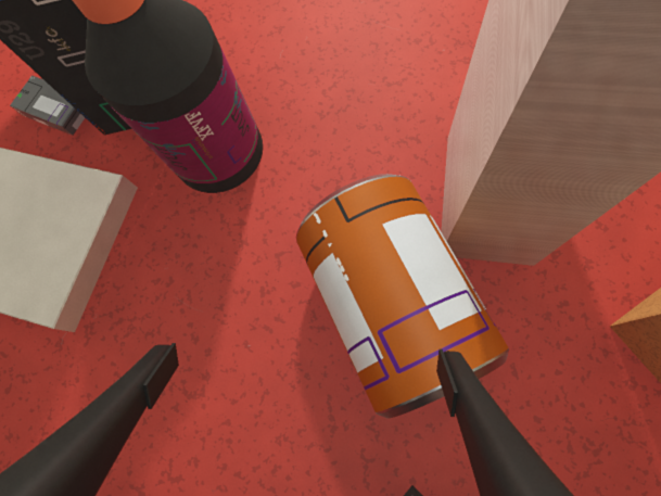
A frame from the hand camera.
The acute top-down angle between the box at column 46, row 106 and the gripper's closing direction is 23°.
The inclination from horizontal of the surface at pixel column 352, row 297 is 40°.
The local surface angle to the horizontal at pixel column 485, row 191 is 90°.
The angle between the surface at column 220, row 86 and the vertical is 0°.
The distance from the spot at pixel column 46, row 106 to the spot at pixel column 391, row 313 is 30.6 cm.
